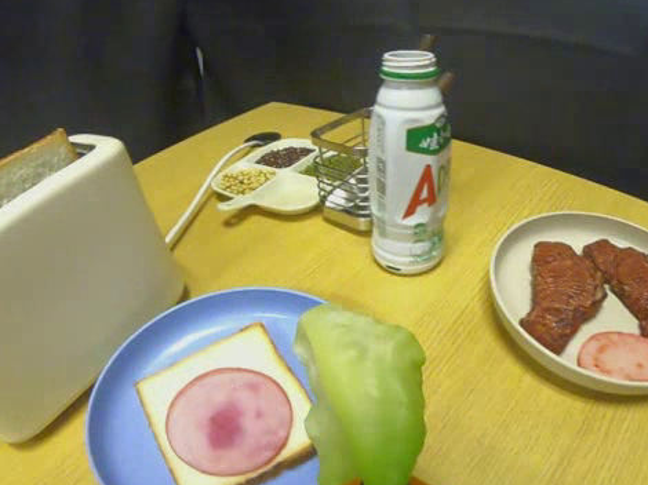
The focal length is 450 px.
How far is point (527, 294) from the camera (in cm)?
36.2
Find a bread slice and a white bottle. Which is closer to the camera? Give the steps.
Bread slice: pixel (203, 481), depth ≈ 22.3 cm
White bottle: pixel (408, 163), depth ≈ 30.4 cm
Compare the depths: 22.3 < 30.4
Answer: bread slice
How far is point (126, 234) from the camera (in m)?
0.282
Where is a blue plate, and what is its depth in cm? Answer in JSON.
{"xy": [142, 482], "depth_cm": 22.9}
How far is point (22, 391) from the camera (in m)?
0.236
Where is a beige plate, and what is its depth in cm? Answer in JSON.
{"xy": [513, 270], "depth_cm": 37.8}
